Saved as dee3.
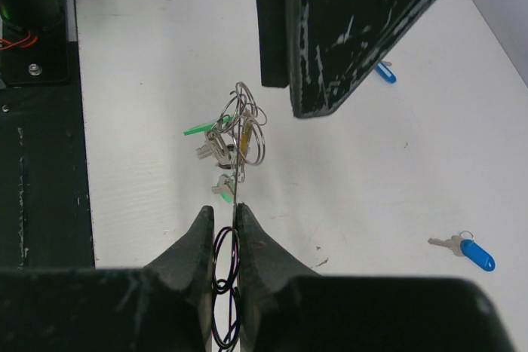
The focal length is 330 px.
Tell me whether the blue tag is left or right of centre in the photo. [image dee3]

right

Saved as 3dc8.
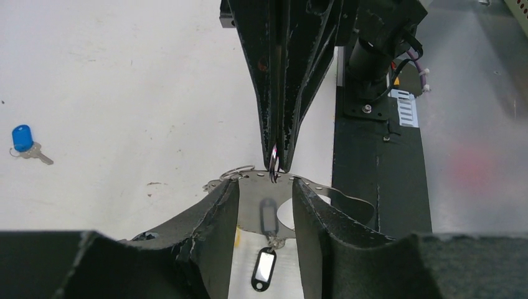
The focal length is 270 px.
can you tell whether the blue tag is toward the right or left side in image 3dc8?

left

